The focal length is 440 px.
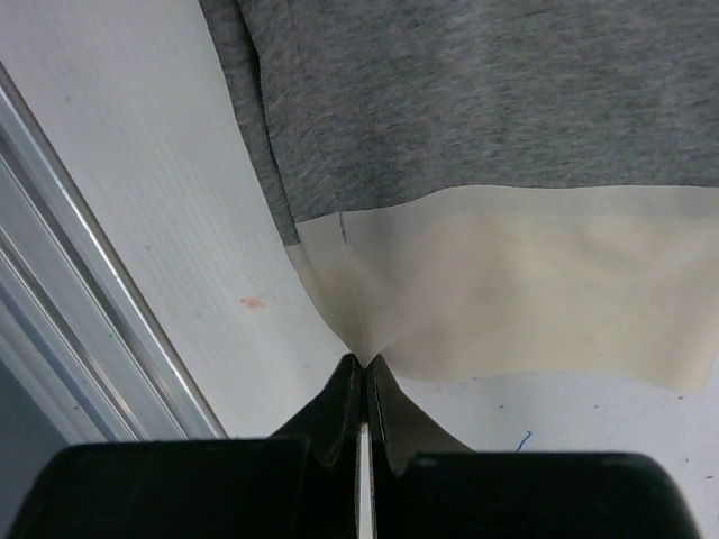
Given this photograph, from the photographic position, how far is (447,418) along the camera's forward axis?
18.4 cm

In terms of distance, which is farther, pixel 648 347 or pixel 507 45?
pixel 648 347

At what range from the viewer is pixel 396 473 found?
0.04m

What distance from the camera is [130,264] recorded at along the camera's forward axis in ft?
0.60

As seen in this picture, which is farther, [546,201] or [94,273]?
[94,273]

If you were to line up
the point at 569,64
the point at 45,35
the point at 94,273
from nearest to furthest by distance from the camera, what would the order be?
the point at 569,64 < the point at 45,35 < the point at 94,273

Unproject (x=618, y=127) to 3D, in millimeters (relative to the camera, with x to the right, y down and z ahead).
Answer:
(73, -43, 127)

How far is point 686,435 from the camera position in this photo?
0.18 m

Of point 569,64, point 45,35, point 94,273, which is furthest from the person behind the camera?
point 94,273

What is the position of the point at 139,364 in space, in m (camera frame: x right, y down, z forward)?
(-0.106, 0.041, 0.204)

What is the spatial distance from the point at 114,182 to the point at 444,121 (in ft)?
0.41

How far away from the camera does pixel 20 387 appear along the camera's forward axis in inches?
8.57

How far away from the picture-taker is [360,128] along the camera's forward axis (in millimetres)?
134

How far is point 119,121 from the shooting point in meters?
0.15

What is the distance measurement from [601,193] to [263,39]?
111 millimetres

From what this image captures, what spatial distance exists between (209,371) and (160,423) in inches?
1.80

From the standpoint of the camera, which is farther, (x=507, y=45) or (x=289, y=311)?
(x=289, y=311)

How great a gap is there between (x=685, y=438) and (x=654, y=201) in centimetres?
10.7

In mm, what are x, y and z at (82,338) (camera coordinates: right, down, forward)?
(-131, 28, 200)

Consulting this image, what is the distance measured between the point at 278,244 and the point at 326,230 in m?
0.03

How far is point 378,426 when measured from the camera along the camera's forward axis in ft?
0.28

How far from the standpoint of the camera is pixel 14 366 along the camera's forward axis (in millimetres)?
213

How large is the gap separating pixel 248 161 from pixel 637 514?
149 millimetres
